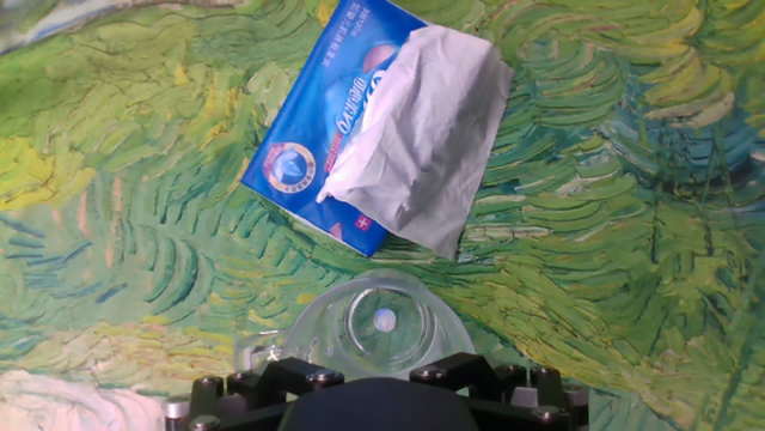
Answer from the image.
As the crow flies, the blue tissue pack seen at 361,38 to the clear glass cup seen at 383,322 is 179 mm.
